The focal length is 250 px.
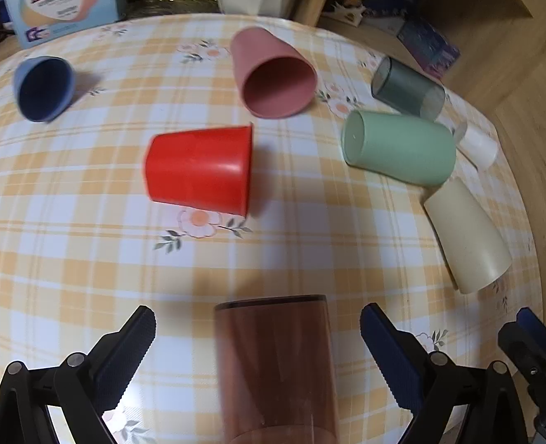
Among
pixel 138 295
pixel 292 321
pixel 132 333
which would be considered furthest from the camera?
pixel 138 295

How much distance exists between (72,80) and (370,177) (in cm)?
32.3

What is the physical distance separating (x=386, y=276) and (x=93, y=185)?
25.2 cm

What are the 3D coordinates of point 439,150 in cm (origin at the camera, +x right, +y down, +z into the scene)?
(15.4, -6.7, 19.1)

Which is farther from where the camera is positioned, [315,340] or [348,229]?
[348,229]

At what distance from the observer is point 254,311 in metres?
0.105

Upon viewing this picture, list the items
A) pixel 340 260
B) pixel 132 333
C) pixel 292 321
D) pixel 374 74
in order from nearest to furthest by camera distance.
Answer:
pixel 132 333, pixel 292 321, pixel 340 260, pixel 374 74

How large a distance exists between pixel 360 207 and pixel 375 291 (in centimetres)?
7.4

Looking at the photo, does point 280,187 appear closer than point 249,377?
No

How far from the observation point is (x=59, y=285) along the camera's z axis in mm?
132

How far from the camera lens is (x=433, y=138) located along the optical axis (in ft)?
0.623

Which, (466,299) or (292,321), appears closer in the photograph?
(292,321)

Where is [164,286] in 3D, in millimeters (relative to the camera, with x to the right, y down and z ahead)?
(-72, 43, 154)

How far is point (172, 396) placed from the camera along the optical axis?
127 mm

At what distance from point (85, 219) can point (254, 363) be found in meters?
0.159

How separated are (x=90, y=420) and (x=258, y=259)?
147mm

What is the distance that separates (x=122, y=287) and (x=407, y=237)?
243 millimetres

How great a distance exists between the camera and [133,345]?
0.080 m

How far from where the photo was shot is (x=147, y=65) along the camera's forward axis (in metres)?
0.229

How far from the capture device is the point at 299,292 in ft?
0.573

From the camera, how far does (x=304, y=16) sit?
30.8cm

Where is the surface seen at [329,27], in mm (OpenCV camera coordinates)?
(131, -424, 424)

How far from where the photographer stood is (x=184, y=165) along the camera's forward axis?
0.136 m
